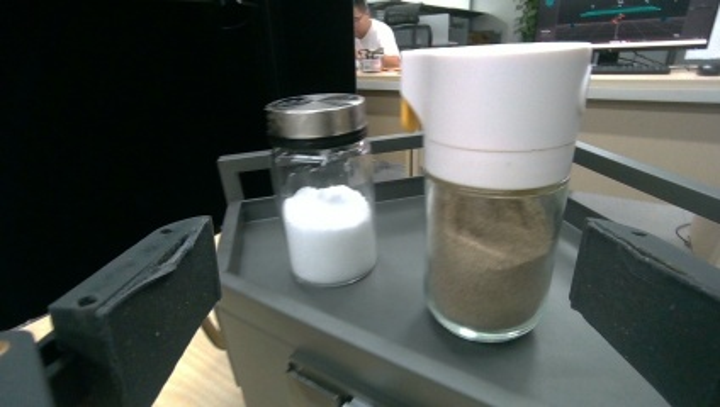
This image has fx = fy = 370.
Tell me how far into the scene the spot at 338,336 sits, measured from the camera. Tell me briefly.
0.152 meters from the camera.
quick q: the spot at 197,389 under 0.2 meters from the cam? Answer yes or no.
No
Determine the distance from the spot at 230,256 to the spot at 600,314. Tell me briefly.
approx 0.184 meters
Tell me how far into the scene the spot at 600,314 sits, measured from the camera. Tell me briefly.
Maybe 0.084 meters.
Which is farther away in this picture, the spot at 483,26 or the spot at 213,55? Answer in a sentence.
I think the spot at 483,26.
